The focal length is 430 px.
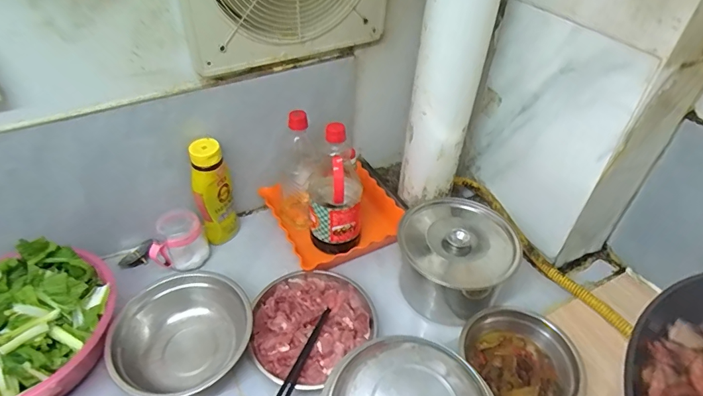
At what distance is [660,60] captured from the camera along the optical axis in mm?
565

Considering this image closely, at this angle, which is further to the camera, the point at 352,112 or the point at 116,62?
the point at 352,112

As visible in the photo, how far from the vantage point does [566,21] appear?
2.162 ft

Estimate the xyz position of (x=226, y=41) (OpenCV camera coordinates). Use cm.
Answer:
(-20.4, -25.6, 69.4)

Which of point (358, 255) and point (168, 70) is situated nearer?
point (168, 70)

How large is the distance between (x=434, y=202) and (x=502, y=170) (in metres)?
0.170

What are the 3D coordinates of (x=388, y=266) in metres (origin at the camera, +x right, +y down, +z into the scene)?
(0.073, 0.136, 0.868)

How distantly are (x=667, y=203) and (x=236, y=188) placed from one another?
802mm

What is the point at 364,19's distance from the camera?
792 millimetres

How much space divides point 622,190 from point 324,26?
59.2 cm

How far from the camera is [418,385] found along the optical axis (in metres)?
0.544

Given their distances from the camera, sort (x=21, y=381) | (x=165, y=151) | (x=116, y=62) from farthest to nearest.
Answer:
1. (x=165, y=151)
2. (x=116, y=62)
3. (x=21, y=381)

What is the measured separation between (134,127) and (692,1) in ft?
2.644

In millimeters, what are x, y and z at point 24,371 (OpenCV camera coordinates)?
(-454, 241, 584)

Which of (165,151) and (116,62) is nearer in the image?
(116,62)

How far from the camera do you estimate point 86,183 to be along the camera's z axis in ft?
2.458

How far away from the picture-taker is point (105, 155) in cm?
73.0

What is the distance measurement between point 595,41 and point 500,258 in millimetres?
349

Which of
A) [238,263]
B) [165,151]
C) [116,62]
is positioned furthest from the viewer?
[238,263]

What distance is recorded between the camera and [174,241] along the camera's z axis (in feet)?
2.516

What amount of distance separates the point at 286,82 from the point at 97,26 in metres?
0.320

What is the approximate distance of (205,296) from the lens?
751 millimetres

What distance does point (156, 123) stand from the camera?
73.5 centimetres
